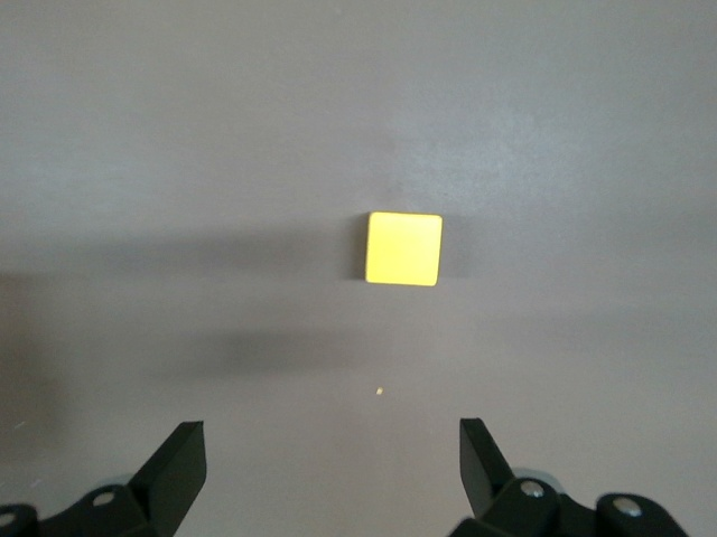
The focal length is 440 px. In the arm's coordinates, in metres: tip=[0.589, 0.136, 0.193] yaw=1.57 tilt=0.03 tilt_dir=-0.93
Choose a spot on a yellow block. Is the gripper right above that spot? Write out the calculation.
Yellow block: pixel (404, 239)
Spot straight below the gripper: (352, 311)
Offset right in the image ≈ 0.038 m
Offset up in the image ≈ 0.061 m
Image right, in the arm's axes = (cos(yaw), sin(yaw)) = (cos(1.57), sin(1.57)) = (0.001, 1.000)
Image up, in the arm's axes = (-sin(yaw), cos(yaw)) = (-1.000, 0.001)
Move = offset right × image right + offset up × image up = 0.038 × (0.001, 1.000) + 0.061 × (-1.000, 0.001) = (-0.061, 0.038) m
Goal = tip + move = (0.589, 0.136) + (-0.061, 0.038) = (0.528, 0.174) m
Length of the move = √((-0.061)² + 0.038²) = 0.072 m
Lined up (within 0.02 m)? 0.072 ≥ 0.02, so no
